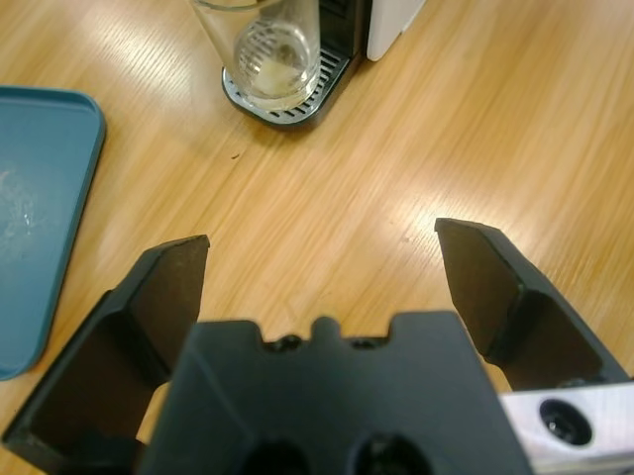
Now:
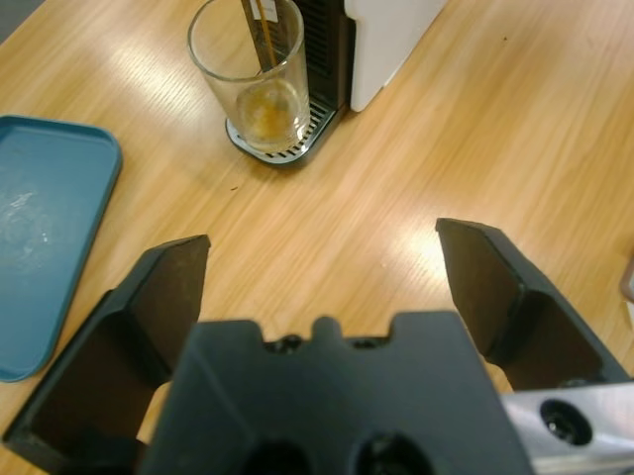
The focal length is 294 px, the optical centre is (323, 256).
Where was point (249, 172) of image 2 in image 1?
[251, 137]
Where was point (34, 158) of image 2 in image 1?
[9, 132]
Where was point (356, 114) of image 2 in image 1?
[372, 64]
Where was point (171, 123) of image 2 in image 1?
[159, 83]
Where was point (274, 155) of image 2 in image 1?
[281, 114]
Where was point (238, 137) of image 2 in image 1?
[237, 94]
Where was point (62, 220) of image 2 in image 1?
[44, 199]
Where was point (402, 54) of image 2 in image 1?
out of view
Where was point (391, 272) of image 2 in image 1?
[418, 246]
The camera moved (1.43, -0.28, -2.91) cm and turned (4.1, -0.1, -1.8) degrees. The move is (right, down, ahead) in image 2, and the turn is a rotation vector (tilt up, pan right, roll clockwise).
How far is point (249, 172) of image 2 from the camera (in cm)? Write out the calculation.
Same point in image 1: (251, 137)
Lens distortion: small
Without the rotation = (251, 137) rotated by (-4.1, 0.1, 1.8) degrees = (257, 159)
Parallax in y = 159 - 172 = -13 px
Pixels from centre = 159 - 256 = -97 px
Depth = (focal length * move down - pixels from centre * move ahead) / parallax = (294 * (-0.28) - (-97) * (-2.91)) / (-13) = (-82.32 - 282.27) / (-13) = -364.59 / (-13) = 28.0 cm
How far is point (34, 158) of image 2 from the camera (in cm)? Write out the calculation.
Same point in image 1: (9, 132)
Lens distortion: too large to triangulate
Depth by eye: about 28.7 cm
